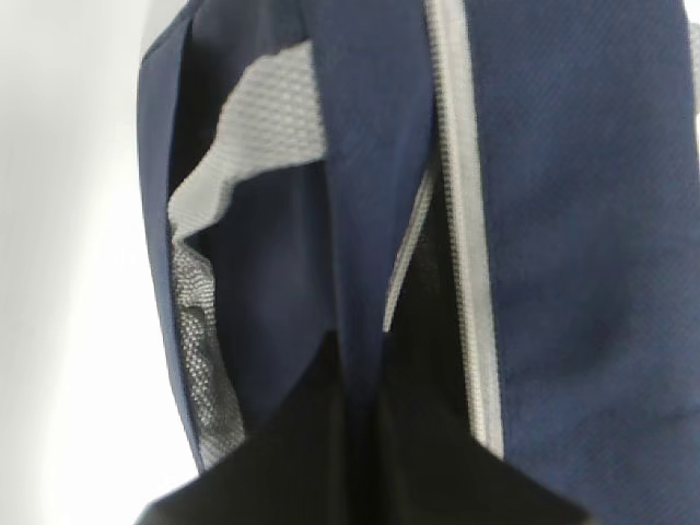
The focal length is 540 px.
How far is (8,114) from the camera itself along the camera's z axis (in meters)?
0.290

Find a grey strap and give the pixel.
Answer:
(258, 121)

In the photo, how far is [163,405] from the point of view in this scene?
31.5 cm

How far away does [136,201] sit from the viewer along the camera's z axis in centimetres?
30.6

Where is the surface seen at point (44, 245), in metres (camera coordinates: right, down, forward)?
(-0.168, 0.001, 0.298)

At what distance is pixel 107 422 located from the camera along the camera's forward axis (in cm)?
31.0

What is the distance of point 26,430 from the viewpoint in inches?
11.84

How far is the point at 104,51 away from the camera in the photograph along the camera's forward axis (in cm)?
29.8

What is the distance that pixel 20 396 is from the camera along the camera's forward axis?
29.9 centimetres

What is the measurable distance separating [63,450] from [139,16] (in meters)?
0.246

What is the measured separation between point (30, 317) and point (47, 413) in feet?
0.180

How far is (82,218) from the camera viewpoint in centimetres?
30.1

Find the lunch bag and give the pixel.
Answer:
[591, 219]

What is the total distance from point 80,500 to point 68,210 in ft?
0.539

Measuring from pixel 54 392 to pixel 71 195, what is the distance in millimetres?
110

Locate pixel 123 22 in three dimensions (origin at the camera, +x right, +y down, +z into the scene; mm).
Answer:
(-125, -122, 299)
